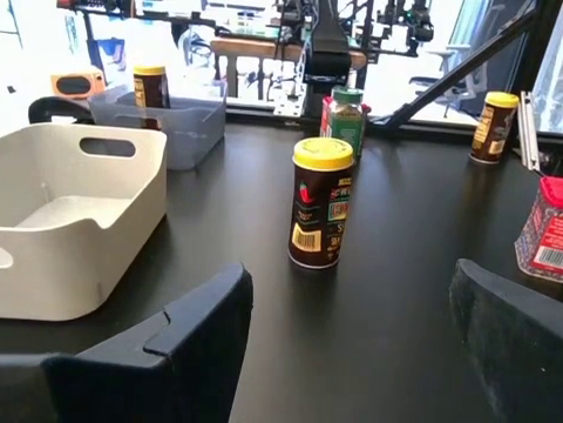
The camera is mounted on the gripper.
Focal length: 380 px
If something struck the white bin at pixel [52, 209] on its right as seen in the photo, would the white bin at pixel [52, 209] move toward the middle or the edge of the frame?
the edge

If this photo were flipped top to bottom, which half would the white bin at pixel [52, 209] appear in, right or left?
left

